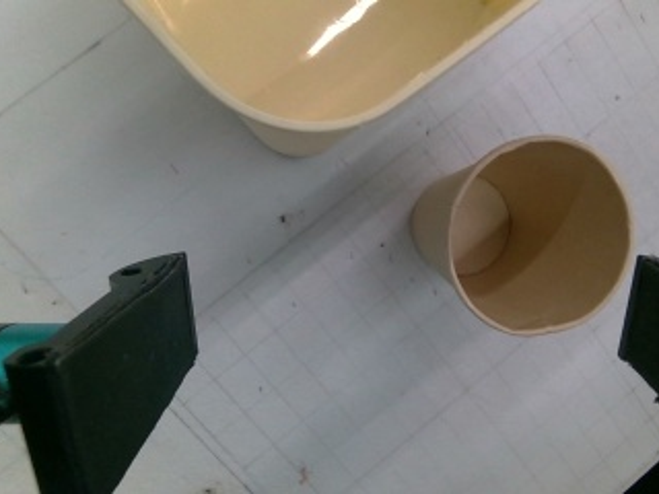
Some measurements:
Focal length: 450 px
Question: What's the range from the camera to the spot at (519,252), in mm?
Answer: about 219 millimeters

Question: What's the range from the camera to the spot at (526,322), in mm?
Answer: about 165 millimeters

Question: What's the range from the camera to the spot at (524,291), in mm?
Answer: about 192 millimeters

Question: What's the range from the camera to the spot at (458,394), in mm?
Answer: about 242 millimeters

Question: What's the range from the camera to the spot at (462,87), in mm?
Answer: about 226 millimeters

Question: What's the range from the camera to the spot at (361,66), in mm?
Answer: about 220 millimeters

